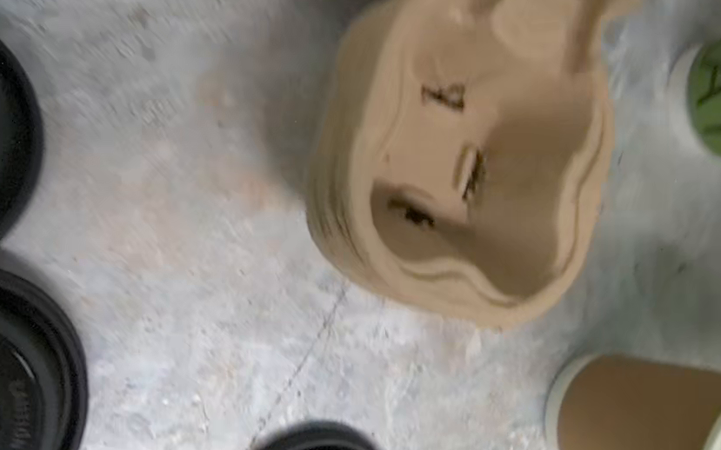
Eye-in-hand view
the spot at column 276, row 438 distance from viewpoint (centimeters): 25.1
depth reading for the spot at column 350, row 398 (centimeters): 26.5
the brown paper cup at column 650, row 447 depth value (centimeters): 25.1
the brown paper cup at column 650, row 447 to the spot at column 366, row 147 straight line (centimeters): 17.3
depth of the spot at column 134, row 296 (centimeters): 22.1
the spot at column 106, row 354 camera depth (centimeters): 21.8
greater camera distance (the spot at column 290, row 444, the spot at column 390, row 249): spot at column 290, row 444
